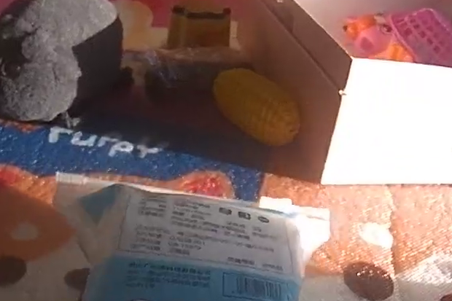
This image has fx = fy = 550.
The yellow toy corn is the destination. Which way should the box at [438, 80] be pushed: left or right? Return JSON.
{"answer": "left"}

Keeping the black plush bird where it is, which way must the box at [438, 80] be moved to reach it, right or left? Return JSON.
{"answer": "left"}

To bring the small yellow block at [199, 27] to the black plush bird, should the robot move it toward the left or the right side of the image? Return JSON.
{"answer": "left"}

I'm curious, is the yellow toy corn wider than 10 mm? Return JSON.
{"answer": true}

